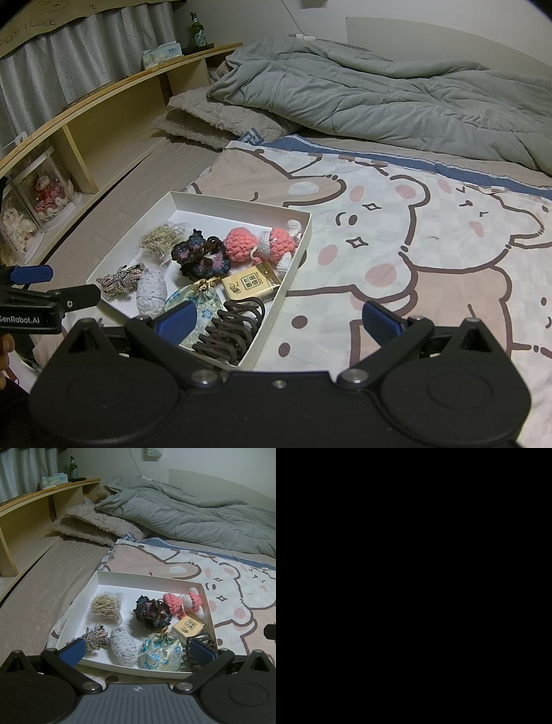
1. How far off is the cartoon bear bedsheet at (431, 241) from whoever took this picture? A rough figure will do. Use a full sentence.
The cartoon bear bedsheet at (431, 241) appears at a camera distance of 38 centimetres.
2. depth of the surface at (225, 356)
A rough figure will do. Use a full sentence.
The surface at (225, 356) lies at roughly 27 centimetres from the camera.
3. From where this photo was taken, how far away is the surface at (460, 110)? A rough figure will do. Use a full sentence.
The distance between the lens and the surface at (460, 110) is 58 centimetres.
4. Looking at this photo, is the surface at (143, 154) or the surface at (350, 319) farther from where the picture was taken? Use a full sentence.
Between the surface at (143, 154) and the surface at (350, 319), the more distant from the lens is the surface at (143, 154).
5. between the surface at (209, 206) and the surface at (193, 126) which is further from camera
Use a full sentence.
Of the two, the surface at (209, 206) and the surface at (193, 126), the farther is the surface at (193, 126).
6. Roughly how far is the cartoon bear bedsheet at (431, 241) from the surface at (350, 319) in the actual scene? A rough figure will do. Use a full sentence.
The Euclidean distance from the cartoon bear bedsheet at (431, 241) to the surface at (350, 319) measures 21 centimetres.
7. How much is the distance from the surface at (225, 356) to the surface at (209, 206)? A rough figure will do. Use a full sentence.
The real-world distance between the surface at (225, 356) and the surface at (209, 206) is approximately 31 centimetres.
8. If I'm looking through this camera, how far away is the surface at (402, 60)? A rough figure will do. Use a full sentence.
The camera is separated from the surface at (402, 60) by 84 centimetres.
